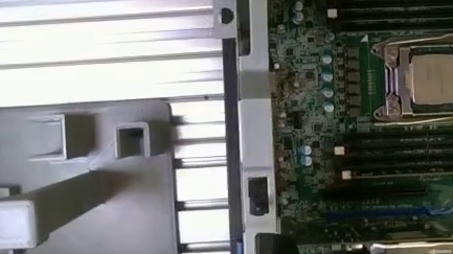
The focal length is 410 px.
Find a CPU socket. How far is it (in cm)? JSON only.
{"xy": [431, 72], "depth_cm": 35.2}
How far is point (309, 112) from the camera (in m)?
0.359
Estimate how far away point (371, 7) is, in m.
0.358
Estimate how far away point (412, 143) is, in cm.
35.5
